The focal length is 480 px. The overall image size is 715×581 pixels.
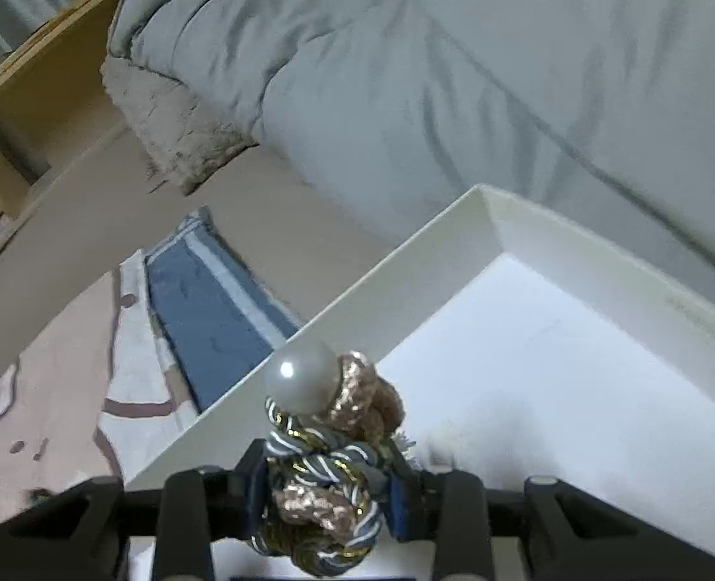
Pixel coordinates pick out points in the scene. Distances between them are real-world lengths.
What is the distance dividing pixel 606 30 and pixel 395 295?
172mm

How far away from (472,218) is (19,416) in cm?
47.7

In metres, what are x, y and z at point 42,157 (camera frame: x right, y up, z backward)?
(-0.818, 0.370, -1.031)

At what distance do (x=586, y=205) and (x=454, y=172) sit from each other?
8.5 cm

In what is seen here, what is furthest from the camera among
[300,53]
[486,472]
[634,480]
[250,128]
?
[250,128]

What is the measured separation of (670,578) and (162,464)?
236 mm

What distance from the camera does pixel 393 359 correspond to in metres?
0.258

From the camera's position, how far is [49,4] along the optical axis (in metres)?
0.850

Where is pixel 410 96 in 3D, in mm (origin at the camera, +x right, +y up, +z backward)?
(35, 124, -287)

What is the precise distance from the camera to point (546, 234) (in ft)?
0.714

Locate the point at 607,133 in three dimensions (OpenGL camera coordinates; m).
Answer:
(0.109, 0.070, -0.181)

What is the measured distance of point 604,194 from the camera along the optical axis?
0.194 metres

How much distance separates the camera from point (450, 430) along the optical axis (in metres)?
0.217

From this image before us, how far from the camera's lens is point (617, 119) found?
17.5 cm

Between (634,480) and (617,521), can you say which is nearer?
(617,521)

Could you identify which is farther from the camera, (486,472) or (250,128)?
(250,128)

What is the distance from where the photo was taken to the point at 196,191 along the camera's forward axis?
60.1cm

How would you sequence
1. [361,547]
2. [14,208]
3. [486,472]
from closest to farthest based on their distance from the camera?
[361,547]
[486,472]
[14,208]

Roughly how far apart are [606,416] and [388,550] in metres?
0.110

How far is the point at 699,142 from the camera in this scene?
141 millimetres

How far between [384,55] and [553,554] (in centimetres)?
33.7

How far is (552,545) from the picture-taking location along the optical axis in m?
0.063
